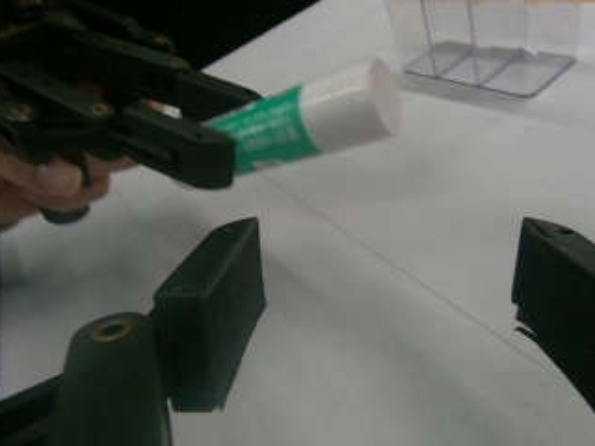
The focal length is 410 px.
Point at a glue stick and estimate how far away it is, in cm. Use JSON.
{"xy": [335, 114], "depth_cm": 13.3}
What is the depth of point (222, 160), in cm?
14.4
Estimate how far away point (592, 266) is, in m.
0.074
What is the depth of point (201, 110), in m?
0.173
